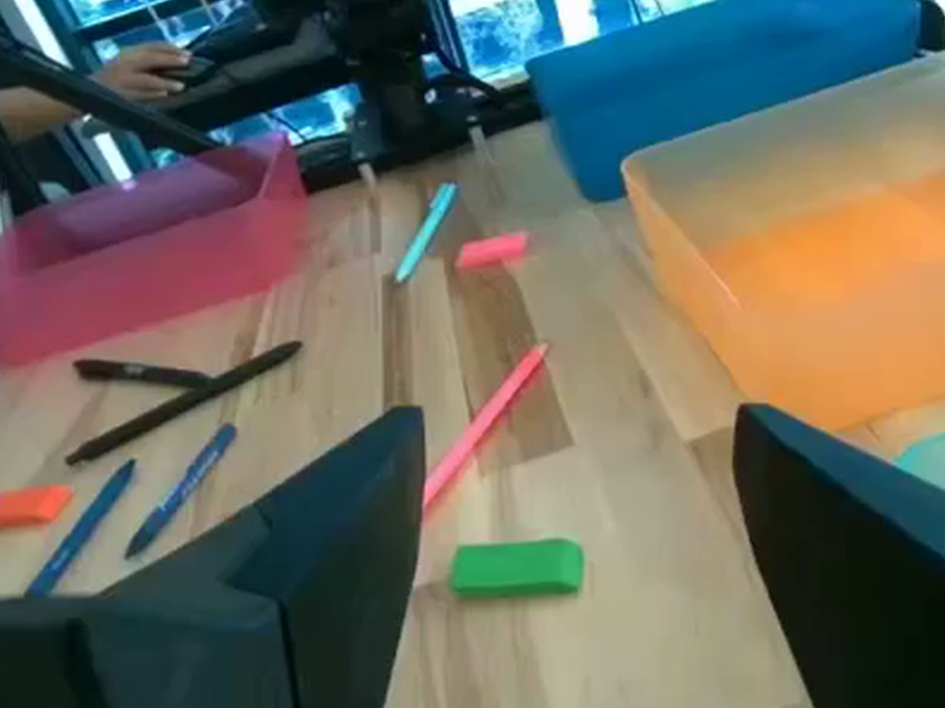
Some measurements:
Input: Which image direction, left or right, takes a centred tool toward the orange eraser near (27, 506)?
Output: left
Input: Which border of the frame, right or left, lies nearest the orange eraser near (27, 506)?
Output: left
